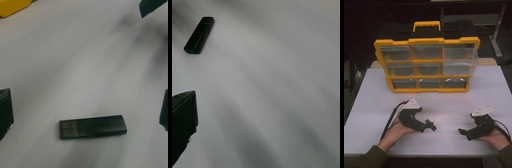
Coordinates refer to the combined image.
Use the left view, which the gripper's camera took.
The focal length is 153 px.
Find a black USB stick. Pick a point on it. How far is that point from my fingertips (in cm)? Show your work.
Where the fingertips would meet: pixel (85, 94), depth ≈ 11.4 cm
Black USB stick: pixel (93, 127), depth ≈ 13.9 cm
Ahead = object depth - fingertip depth = 13.9 - 11.4 = 2.5 cm
Right of the fingertips ≈ 0.9 cm
Down from the fingertips ≈ 3.2 cm
Distance = √(ahead² + right² + down²) = √(2.5² + 0.9² + 3.2²) = 4.2 cm
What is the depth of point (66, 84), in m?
0.172
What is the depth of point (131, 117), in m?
0.162
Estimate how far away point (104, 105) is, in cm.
16.5
